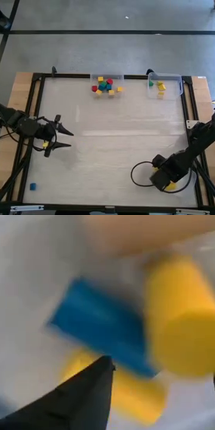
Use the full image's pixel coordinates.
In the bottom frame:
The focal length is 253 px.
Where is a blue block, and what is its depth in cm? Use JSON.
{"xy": [100, 328], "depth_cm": 12.5}
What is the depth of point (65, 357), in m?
0.17
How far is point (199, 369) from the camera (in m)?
0.09
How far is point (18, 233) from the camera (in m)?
0.13
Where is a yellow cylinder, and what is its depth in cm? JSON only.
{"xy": [193, 328], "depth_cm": 8.3}
